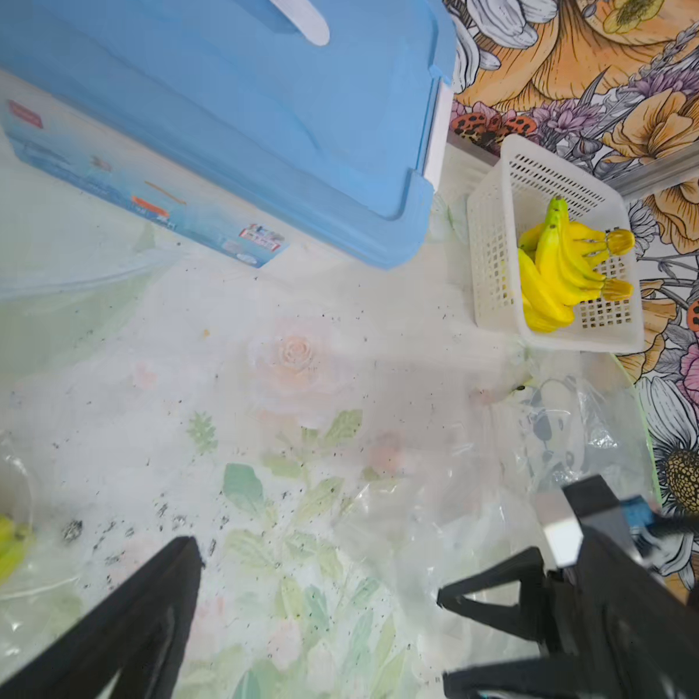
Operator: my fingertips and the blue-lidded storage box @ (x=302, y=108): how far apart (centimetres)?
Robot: Approximately 24.2 centimetres
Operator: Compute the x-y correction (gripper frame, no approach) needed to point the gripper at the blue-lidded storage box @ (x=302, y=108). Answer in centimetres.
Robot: 5.6 centimetres to the left, then 9.7 centimetres up
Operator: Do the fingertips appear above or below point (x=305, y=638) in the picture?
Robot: Above
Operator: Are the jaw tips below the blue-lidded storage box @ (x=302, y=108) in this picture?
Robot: Yes
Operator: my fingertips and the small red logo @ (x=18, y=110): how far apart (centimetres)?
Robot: Approximately 29.2 centimetres
